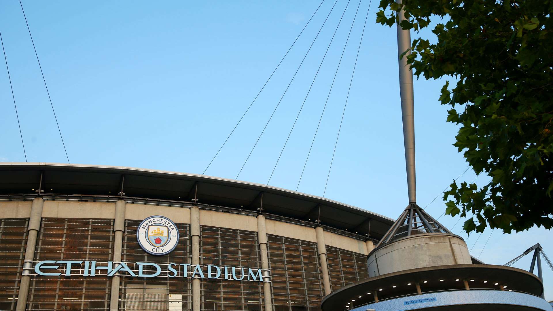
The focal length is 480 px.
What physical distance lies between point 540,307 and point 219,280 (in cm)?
2518

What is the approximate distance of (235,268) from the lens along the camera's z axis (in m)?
43.9

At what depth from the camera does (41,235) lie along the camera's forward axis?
39.9 meters

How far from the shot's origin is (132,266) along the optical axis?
4000 centimetres

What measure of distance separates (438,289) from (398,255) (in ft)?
12.1

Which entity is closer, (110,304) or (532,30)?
(532,30)

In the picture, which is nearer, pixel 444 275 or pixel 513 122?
pixel 513 122

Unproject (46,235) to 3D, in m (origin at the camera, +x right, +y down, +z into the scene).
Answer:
(-19.08, 6.61, 40.09)

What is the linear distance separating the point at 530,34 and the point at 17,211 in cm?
4184

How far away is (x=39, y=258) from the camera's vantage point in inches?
1524

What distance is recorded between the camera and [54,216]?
41.1m

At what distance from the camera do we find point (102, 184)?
43938 millimetres

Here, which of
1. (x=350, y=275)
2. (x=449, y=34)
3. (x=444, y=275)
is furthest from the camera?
(x=350, y=275)

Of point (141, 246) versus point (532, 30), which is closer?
point (532, 30)

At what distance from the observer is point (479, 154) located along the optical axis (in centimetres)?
919

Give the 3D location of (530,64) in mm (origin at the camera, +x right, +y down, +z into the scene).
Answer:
(4599, -1642, 8734)

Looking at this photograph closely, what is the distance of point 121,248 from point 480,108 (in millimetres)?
36162

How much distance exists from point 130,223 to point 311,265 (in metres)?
18.3

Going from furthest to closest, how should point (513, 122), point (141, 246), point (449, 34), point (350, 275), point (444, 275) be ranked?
1. point (350, 275)
2. point (141, 246)
3. point (444, 275)
4. point (449, 34)
5. point (513, 122)

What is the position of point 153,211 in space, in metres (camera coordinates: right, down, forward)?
(-11.06, 5.08, 43.59)

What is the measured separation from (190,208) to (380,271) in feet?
59.5

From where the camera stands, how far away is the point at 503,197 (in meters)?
9.66

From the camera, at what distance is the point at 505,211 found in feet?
31.4
